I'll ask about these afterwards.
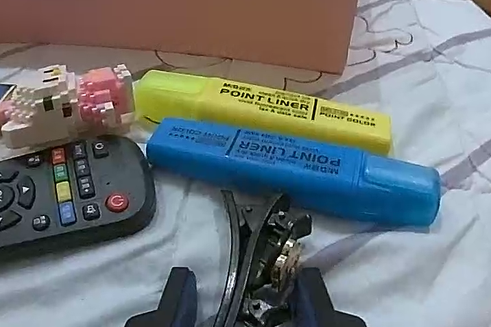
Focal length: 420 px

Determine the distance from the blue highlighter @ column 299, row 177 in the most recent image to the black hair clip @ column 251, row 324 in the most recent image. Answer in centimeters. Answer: Estimated: 5 centimeters.
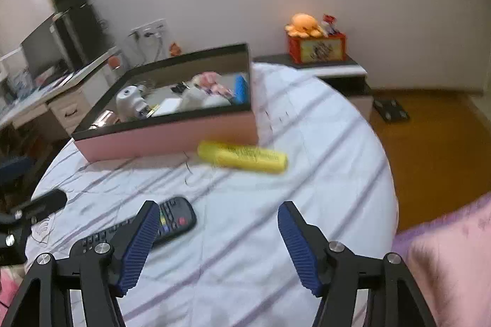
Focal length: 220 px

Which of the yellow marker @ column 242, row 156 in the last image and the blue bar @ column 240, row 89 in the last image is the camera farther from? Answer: The blue bar is further.
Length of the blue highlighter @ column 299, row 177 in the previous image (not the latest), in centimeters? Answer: About 10 centimeters.
